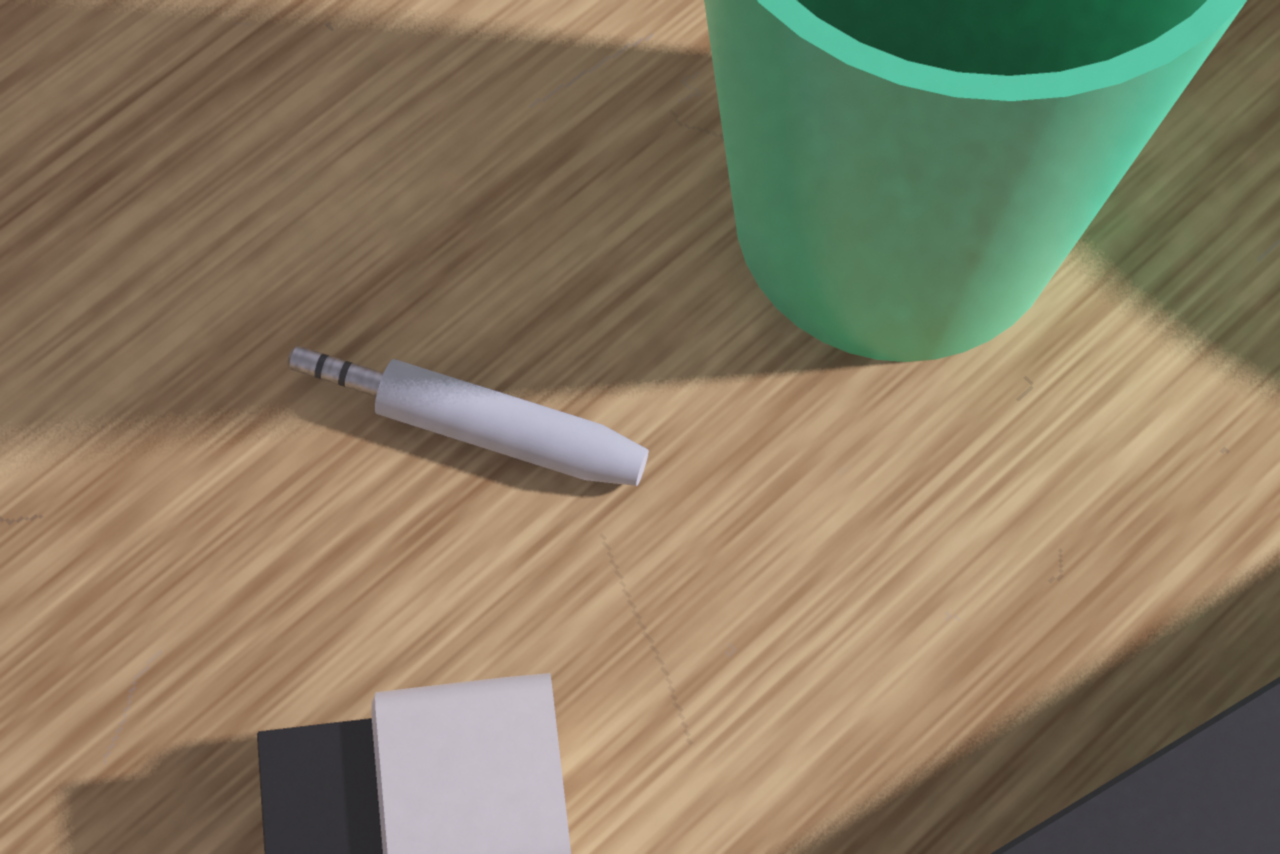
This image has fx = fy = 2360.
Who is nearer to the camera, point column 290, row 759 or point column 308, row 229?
Pretty sure it's point column 290, row 759.
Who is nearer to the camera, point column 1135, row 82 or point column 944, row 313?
Pretty sure it's point column 1135, row 82.
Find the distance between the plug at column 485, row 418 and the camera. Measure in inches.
Somewhere near 12.6 inches.
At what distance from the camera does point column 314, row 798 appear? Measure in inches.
11.5 inches.
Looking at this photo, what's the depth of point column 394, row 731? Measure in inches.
Close to 11.5 inches.
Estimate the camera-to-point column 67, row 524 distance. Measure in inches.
Roughly 12.7 inches from the viewpoint.
